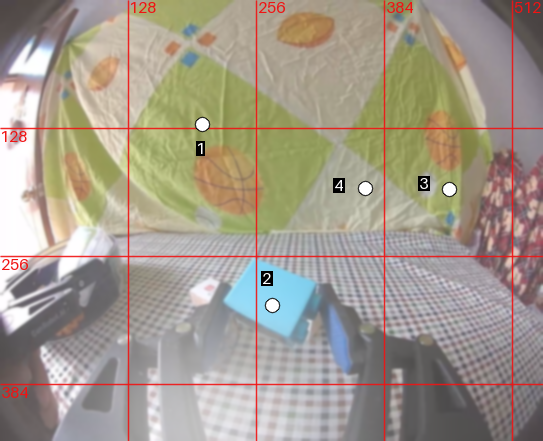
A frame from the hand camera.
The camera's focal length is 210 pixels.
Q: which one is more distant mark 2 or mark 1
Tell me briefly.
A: Mark 1 is the farther one.
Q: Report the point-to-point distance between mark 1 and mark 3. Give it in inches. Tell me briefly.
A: Looks like 24.5 in.
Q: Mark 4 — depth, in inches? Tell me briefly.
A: Depth: 17.0 in.
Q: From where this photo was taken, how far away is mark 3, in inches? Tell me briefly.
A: Estimated at 15.3 in.
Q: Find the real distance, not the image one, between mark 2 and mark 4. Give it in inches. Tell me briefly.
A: ~16.5 in
